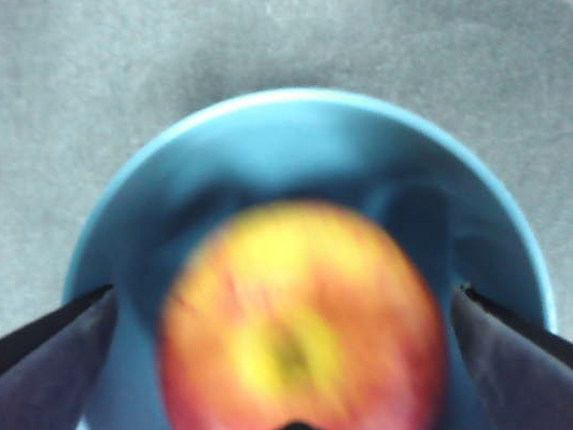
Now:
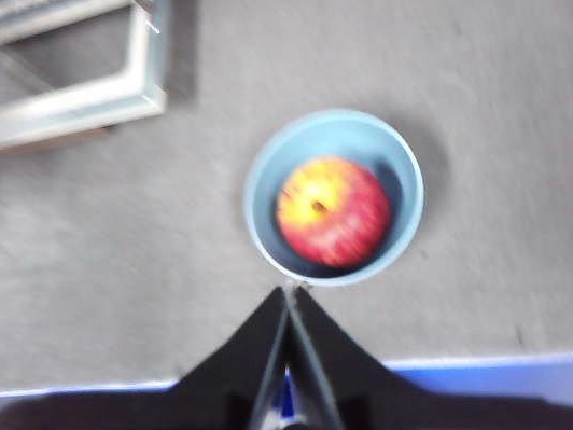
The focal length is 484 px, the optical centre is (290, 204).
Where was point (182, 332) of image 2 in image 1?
out of view
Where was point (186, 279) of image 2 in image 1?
out of view
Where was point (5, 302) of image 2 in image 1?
out of view
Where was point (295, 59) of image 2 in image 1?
out of view
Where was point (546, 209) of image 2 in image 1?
out of view
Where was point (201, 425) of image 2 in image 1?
on the gripper
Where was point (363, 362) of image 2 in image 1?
on the gripper
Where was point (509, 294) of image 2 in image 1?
out of view
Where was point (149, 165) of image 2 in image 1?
out of view
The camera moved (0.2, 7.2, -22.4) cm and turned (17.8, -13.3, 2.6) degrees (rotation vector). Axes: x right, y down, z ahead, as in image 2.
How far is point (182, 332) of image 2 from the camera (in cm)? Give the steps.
In image 1: out of view, so can't triangulate
Depth by eye: about 39.0 cm
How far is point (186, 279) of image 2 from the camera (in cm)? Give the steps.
In image 1: out of view, so can't triangulate
Depth by eye: about 40.2 cm
